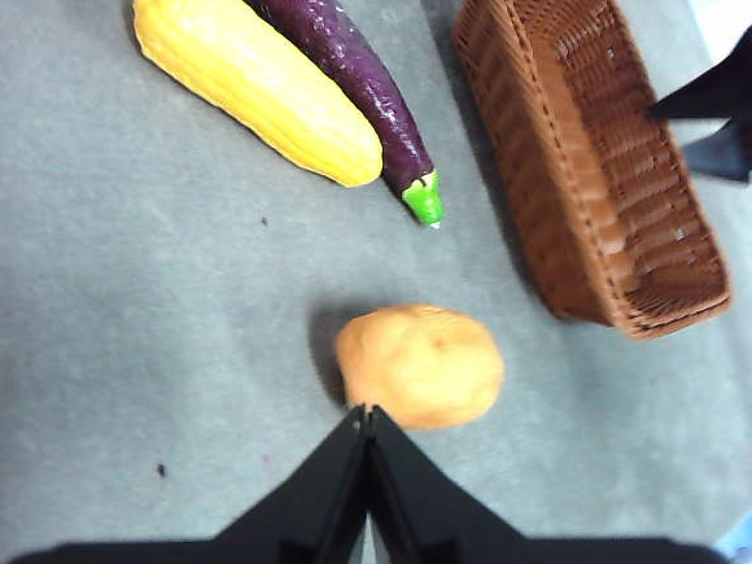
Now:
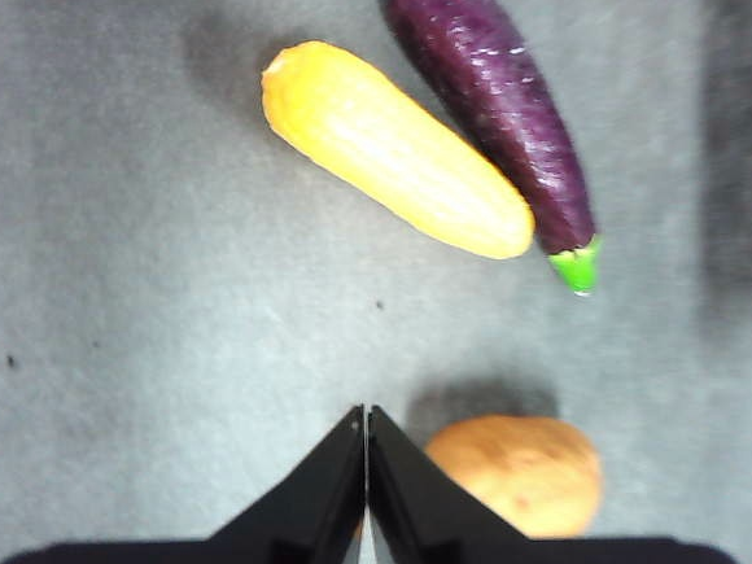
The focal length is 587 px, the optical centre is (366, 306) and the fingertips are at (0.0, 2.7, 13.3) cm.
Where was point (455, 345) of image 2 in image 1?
[340, 266]
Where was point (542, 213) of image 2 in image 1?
[388, 147]
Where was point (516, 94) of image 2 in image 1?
[346, 37]
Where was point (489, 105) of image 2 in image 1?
[327, 47]
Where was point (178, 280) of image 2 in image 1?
[59, 169]
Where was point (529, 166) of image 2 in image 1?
[369, 101]
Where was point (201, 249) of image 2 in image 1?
[81, 146]
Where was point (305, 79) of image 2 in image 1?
out of view
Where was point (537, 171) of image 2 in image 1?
[376, 106]
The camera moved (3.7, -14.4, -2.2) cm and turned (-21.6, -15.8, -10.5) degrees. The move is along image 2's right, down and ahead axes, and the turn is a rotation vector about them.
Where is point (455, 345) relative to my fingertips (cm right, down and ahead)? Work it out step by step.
Match in image 1: (340, 266)
Lens distortion: small
Without the rotation = (340, 266) rotated by (21.6, 15.8, 10.5) degrees = (543, 32)
Parallax in y = 32 − 345 = -313 px
Pixels from centre = 32 − 306 = -274 px
Depth = (focal length × move down − pixels from centre × move ahead) / parallax = (587 × (-14.4) − (-274) × (-2.2)) / (-313) = (-8452.8 − 602.8) / (-313) = -9055.6 / (-313) = 28.9 cm
Right of the camera = (x − centre x) × depth / focal length = (455 − 366) × 28.9 / 587 = 4.4 cm
Down from the camera = (y − centre y) × depth / focal length = (345 − 306) × 28.9 / 587 = 1.9 cm
From the fingertips = (right, down, depth) − fingertips = (4.4, 1.9, 28.9) − (0.0, 2.7, 13.3) = (4.4, -0.8, 15.6) cm
Is that point where the fingertips would close? no
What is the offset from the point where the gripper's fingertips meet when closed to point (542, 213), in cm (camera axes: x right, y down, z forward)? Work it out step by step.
Match in image 1: (388, 147)
Lens distortion: small
Without the rotation = (388, 147) rotated by (21.6, 15.8, 10.5) degrees = (643, -127)
Parallax in y = -127 − 213 = -340 px
Pixels from centre = -127 − 306 = -433 px
Depth = (focal length × move down − pixels from centre × move ahead) / parallax = (587 × (-14.4) − (-433) × (-2.2)) / (-340) = (-8452.8 − 952.6) / (-340) = -9405.4 / (-340) = 27.7 cm
Right of the camera = (x − centre x) × depth / focal length = (542 − 366) × 27.7 / 587 = 8.3 cm
Down from the camera = (y − centre y) × depth / focal length = (213 − 306) × 27.7 / 587 = -4.4 cm
From the fingertips = (right, down, depth) − fingertips = (8.3, -4.4, 27.7) − (0.0, 2.7, 13.3) = (8.3, -7.1, 14.4) cm
Is that point where the fingertips would close? no
